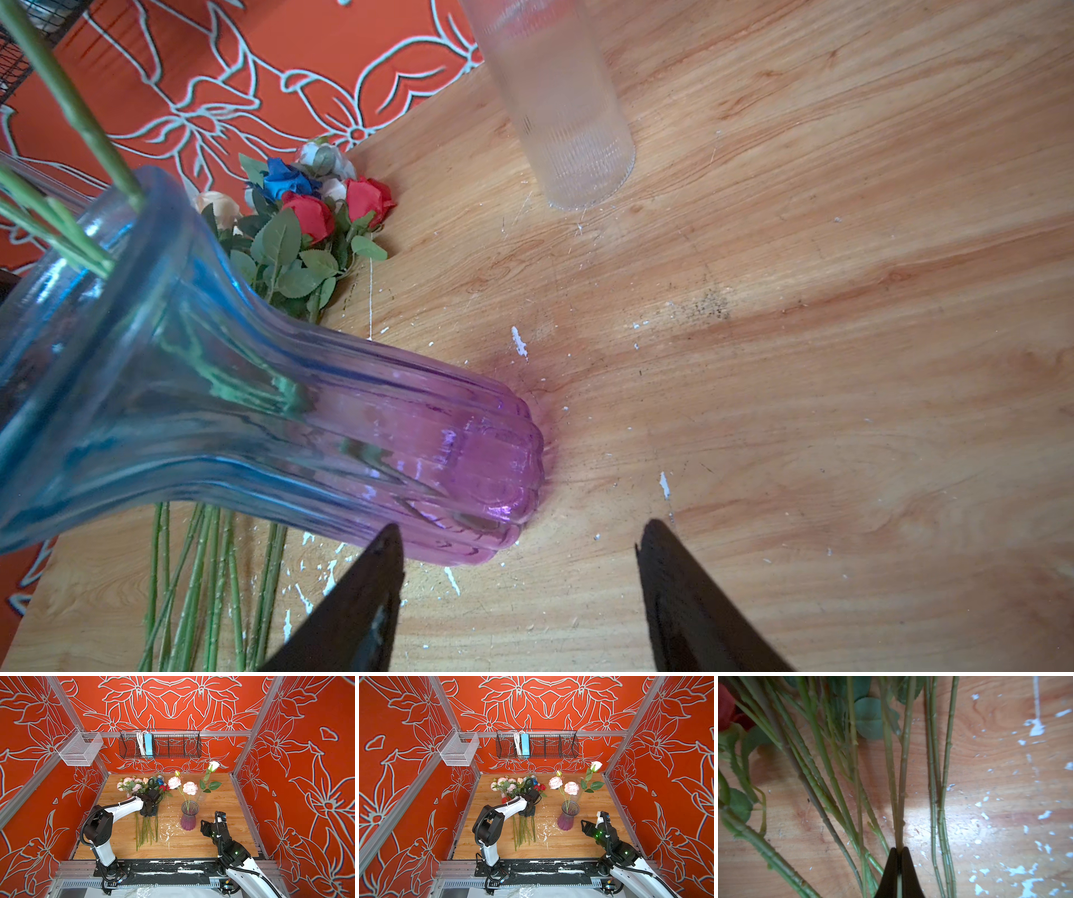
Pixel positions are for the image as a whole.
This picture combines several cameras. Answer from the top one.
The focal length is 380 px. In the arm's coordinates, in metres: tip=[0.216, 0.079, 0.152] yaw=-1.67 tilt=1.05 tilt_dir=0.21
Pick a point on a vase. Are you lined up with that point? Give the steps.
Vase: at (291, 406)
Going straight down, the gripper lands at: (643, 542)
Error right in the picture ~ -0.067 m
Error up in the picture ~ 0.035 m
Picture right, in the arm's axes = (cos(yaw), sin(yaw)) = (cos(-1.67), sin(-1.67)) = (-0.099, -0.995)
Picture up, in the arm's axes = (-sin(yaw), cos(yaw)) = (0.995, -0.099)
Move = error right * picture right + error up * picture up = -0.067 * (-0.099, -0.995) + 0.035 * (0.995, -0.099) = (0.041, 0.063) m
Goal = tip + move = (0.216, 0.079) + (0.041, 0.063) = (0.257, 0.142) m
Length of the move = sqrt(0.041**2 + 0.063**2) = 0.075 m
Lined up (within 0.02 m)? 0.075 >= 0.02, so no
